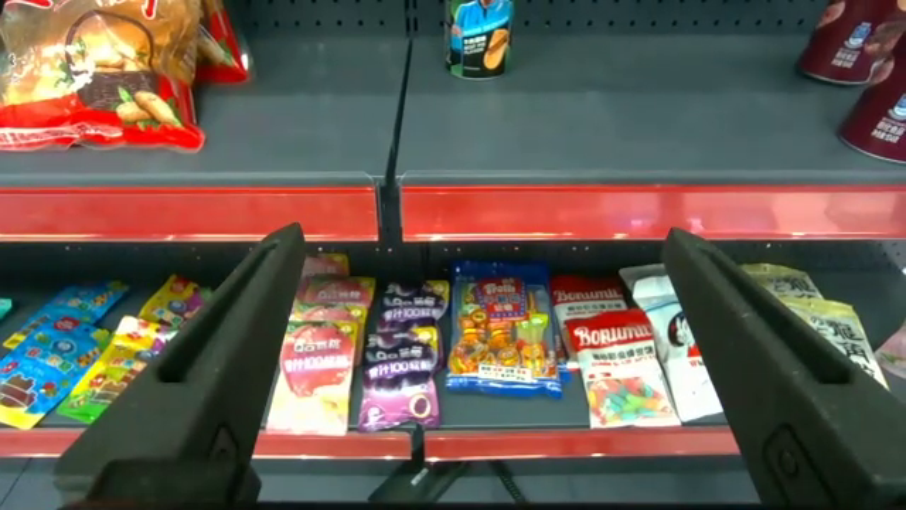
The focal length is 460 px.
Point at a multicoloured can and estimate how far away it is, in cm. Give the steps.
Position in the image: (486, 41)
Edge pixels: (445, 39), (510, 39)
Size in the image = 510 - 445 = 65 px
Real size: about 6.1 cm
Depth = focal length * real size / size in the image = 460 * 6.1 / 65 = 43.2 cm
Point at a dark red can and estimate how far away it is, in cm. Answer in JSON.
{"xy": [838, 57], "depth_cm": 41.7}
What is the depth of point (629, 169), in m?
0.328
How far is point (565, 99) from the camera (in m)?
0.414
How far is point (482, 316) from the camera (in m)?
0.684
